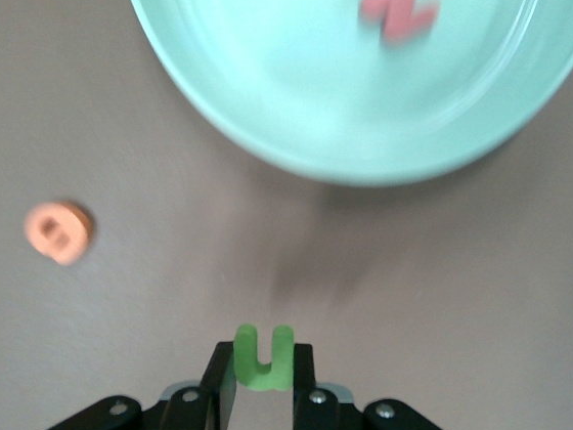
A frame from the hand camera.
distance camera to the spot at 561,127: 19 cm.
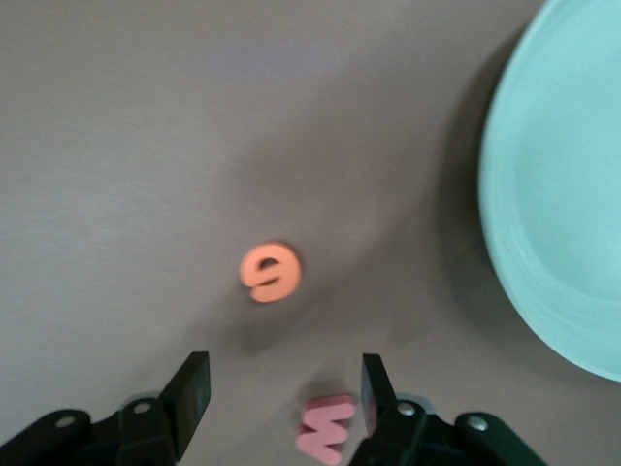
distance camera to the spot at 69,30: 15 cm.
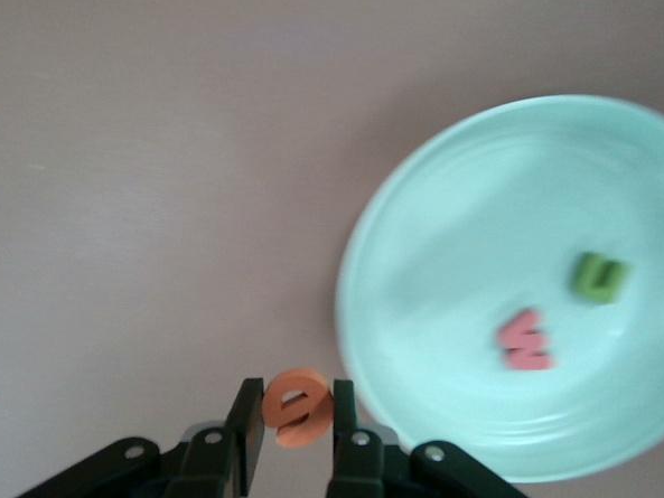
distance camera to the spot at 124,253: 23 cm.
